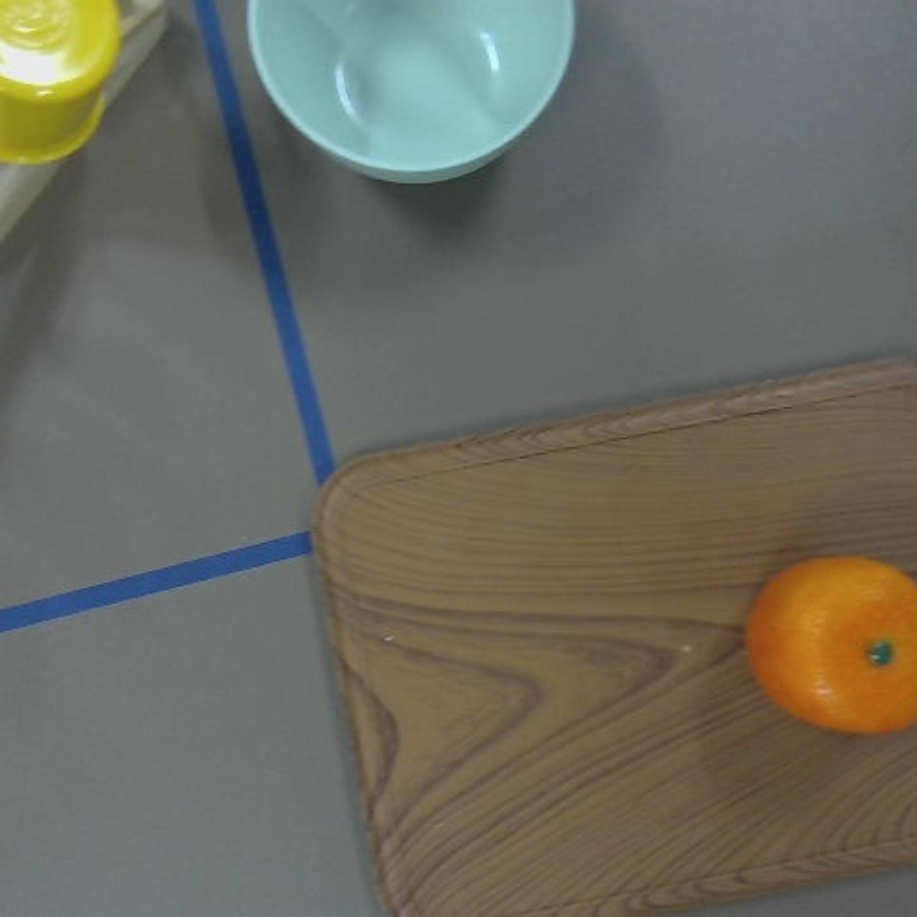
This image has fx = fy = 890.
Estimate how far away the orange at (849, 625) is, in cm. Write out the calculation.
Physical size ≈ 7.1 cm
Endpoints: (849, 556), (849, 732)
Apparent size = 732 - 556 = 176 px
Depth = focal length · physical size / apparent size = 890 · 7.1 / 176 = 35.9 cm
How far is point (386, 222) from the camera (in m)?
0.418
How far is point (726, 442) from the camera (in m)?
0.390
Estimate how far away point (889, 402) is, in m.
0.389
